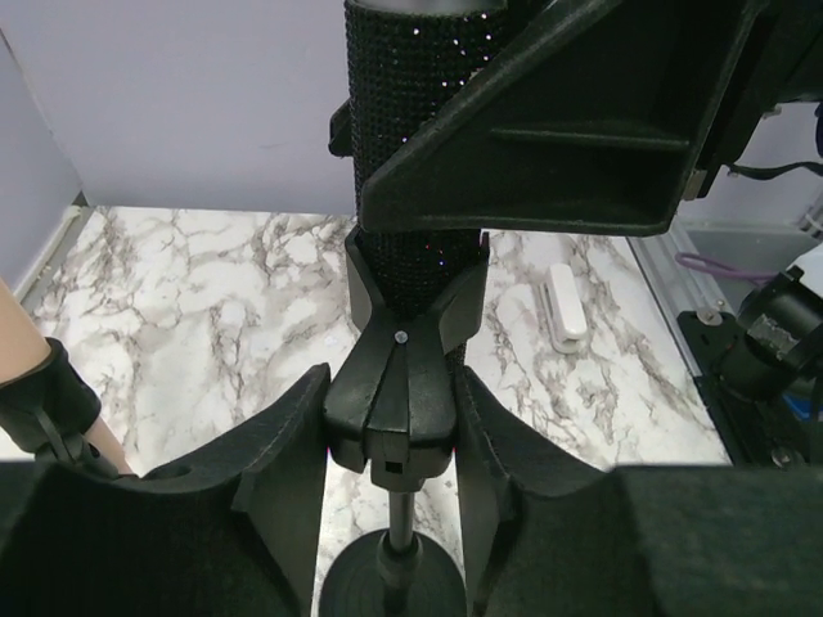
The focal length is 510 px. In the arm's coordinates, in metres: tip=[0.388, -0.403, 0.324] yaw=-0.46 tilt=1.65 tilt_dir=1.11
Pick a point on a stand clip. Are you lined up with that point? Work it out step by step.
Stand clip: at (392, 386)
Spot straight below the gripper: (392, 378)
Error right in the image: about 0.000 m
Error up in the image: about -0.012 m
Image right, in the arm's axes = (cos(yaw), sin(yaw)) = (cos(-0.46), sin(-0.46)) = (0.896, -0.444)
Image up, in the arm's axes = (-sin(yaw), cos(yaw)) = (0.444, 0.896)
Move = error right * image right + error up * image up = 0.000 * (0.896, -0.444) + (-0.012) * (0.444, 0.896) = (-0.005, -0.011) m
Goal = tip + move = (0.388, -0.403) + (-0.005, -0.011) = (0.383, -0.414) m
Length of the move = sqrt((-0.005)^2 + (-0.011)^2) = 0.012 m
Lined up (within 0.02 m)? 0.012 < 0.02, so yes
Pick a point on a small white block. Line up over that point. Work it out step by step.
Small white block: at (563, 306)
Spot straight below the gripper: (392, 378)
Error right in the image: about 0.179 m
Error up in the image: about 0.297 m
Image right, in the arm's axes = (cos(yaw), sin(yaw)) = (cos(-0.46), sin(-0.46)) = (0.896, -0.444)
Image up, in the arm's axes = (-sin(yaw), cos(yaw)) = (0.444, 0.896)
Move = error right * image right + error up * image up = 0.179 * (0.896, -0.444) + 0.297 * (0.444, 0.896) = (0.292, 0.187) m
Goal = tip + move = (0.388, -0.403) + (0.292, 0.187) = (0.680, -0.216) m
Length of the move = sqrt(0.292^2 + 0.187^2) = 0.347 m
Lined up before moving (within 0.02 m)? 0.347 >= 0.02, so no
